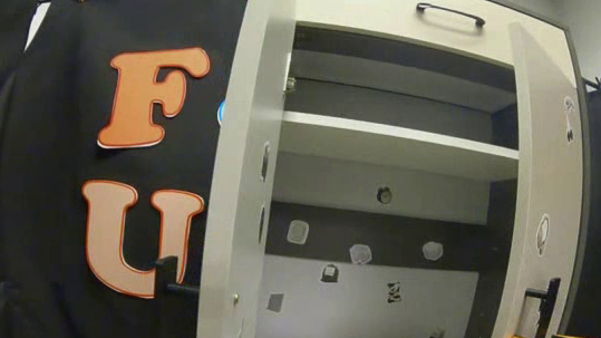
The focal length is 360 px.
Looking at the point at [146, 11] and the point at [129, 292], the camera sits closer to the point at [129, 292].
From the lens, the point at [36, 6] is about 0.730 meters away.
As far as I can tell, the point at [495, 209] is 0.713 meters from the camera.
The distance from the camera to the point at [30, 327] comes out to 0.633 meters.
